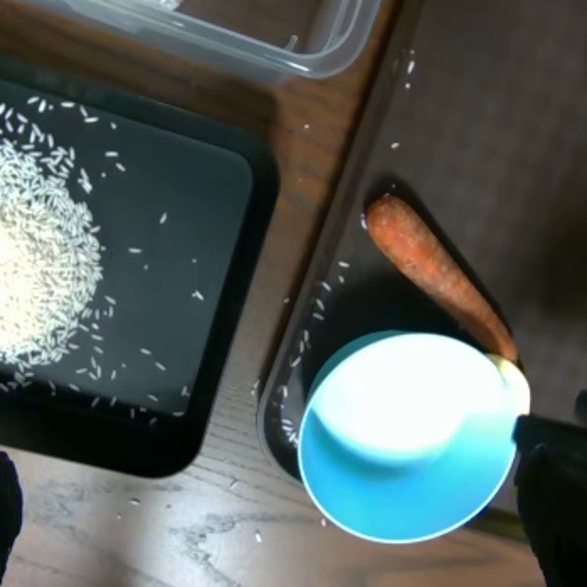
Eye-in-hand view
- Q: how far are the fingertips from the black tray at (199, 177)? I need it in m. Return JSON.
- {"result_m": 0.226}
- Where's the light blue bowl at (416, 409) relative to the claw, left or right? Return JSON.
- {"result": "right"}
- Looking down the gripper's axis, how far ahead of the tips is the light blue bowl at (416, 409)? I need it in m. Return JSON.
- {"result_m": 0.191}
